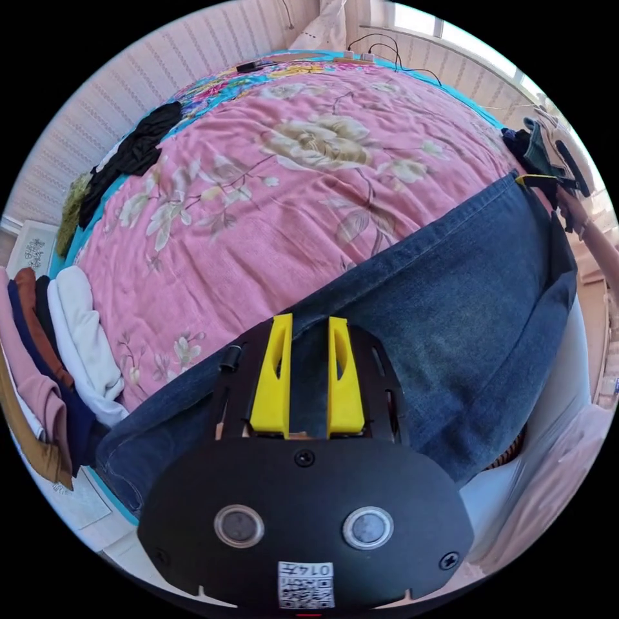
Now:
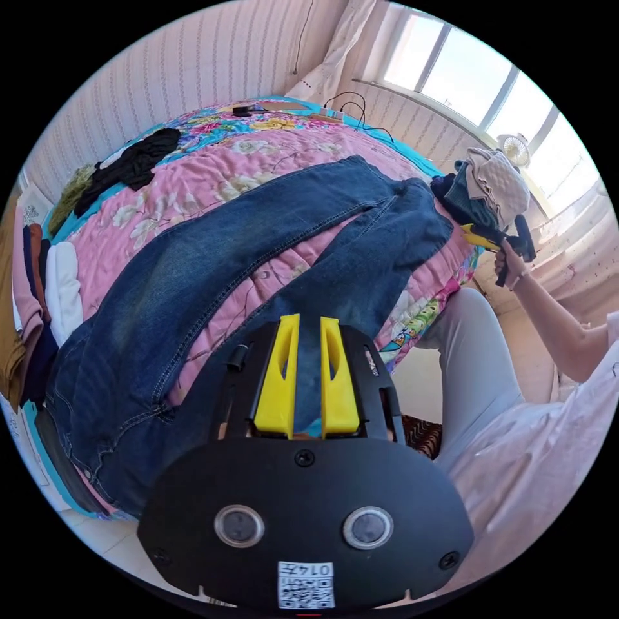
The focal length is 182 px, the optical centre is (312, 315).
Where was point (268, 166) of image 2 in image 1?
[324, 106]
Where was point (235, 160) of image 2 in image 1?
[273, 106]
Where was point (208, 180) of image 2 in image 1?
[242, 133]
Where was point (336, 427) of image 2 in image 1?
on the gripper
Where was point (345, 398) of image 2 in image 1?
moved
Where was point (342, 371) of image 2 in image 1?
moved
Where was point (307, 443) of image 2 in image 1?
on the gripper
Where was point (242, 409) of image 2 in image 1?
on the gripper
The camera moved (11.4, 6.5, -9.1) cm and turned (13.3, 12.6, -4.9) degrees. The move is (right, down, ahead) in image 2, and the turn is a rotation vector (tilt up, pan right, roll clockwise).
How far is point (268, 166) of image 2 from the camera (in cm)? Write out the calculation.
In image 1: (324, 106)
Lens distortion: too large to triangulate
Estimated depth ≈ 37.2 cm
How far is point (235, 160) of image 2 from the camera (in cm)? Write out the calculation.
In image 1: (273, 106)
Lens distortion: too large to triangulate
Estimated depth ≈ 36.0 cm
